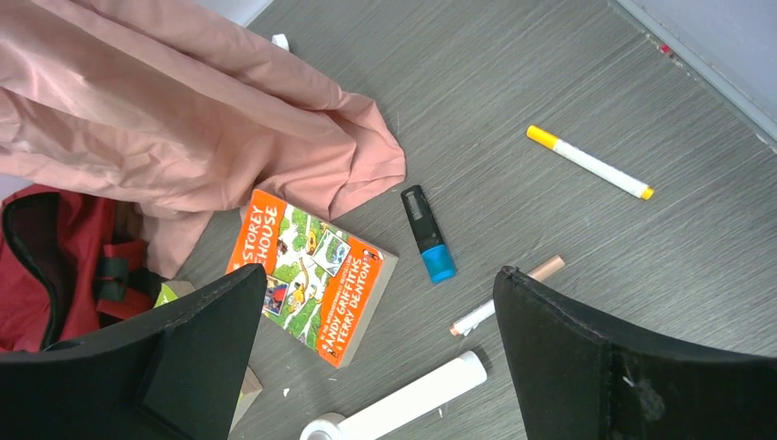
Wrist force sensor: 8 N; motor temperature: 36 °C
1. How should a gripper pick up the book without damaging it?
Grip it firmly across its closed covers so that the pages don't flop open or bend.
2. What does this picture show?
A dark two-fingered gripper is above a grey surface scattered with a book, pens, pink fabric and other items.
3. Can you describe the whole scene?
Various items lie on a grey, streaked surface, seen from above between two black gripper fingers. Pink fabric and a dark red fabric item are on the left, next to an orange book with a colourful illustrated cover. To the right are a black marker with a blue end, a white pen with yellow ends and a peach-and-white pen, with a white cylindrical object near the bottom.
4. Exercise: find the lateral displacement from the fingertips to the orange book near column 312, row 276. Reply in plain English.
Best guess: 7.5 cm to the left.
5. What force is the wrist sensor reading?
8 N
6. How far must the end effector move forward until its tips are level with the orange book near column 312, row 276? Reply in plain English.
I'd say 15.7 cm.
